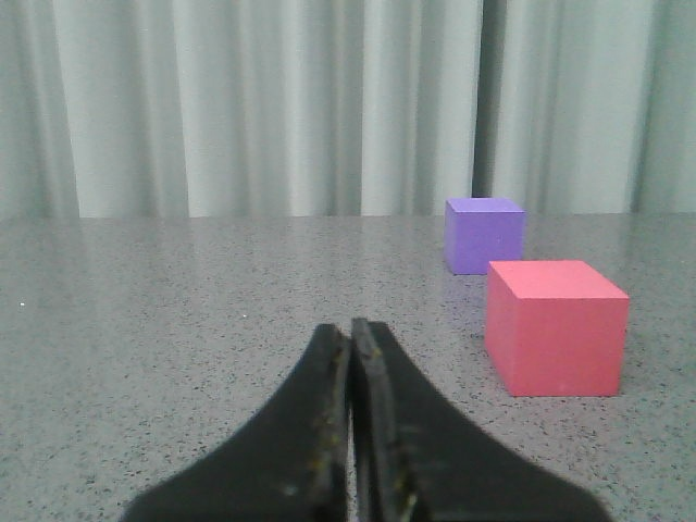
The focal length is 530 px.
From the lens, the surface at column 277, row 471 is about 2.5 inches away.
Straight-line distance, the surface at column 529, row 49 to the surface at column 154, row 419: 23.5 inches.
Measured from the camera, the farther of the surface at column 529, row 49 and the surface at column 154, row 419 is the surface at column 529, row 49.
Measured from the camera, the surface at column 353, row 199 is 29.2 inches away.
Looking at the surface at column 101, row 480 and the surface at column 170, row 380, what sits nearer the lens is the surface at column 101, row 480.
The distance separating the surface at column 277, row 471 and the surface at column 646, row 151 is roughly 31.7 inches.
The real-world distance between the surface at column 170, row 380 and the surface at column 353, row 199 is approximately 17.8 inches.
The surface at column 646, row 151 has a depth from the camera of 29.0 inches.
